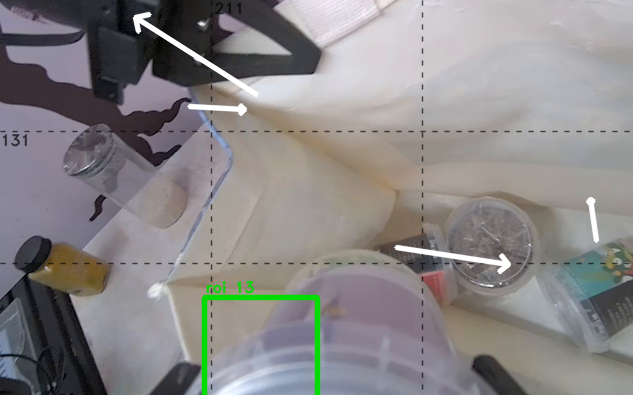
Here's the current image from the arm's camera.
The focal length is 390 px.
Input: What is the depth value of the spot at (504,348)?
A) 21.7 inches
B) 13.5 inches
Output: B
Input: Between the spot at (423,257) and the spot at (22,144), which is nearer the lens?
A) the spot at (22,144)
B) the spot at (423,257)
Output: B
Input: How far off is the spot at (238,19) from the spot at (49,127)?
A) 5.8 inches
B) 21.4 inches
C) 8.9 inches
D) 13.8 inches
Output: B
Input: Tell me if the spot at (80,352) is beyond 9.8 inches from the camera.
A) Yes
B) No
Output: A
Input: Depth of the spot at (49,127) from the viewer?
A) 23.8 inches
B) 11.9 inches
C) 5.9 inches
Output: A
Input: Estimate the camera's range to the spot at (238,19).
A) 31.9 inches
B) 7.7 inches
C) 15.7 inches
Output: B
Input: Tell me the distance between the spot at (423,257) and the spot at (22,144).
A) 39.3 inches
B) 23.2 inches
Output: B
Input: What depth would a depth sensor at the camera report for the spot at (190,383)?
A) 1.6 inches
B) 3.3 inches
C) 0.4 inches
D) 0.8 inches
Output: B
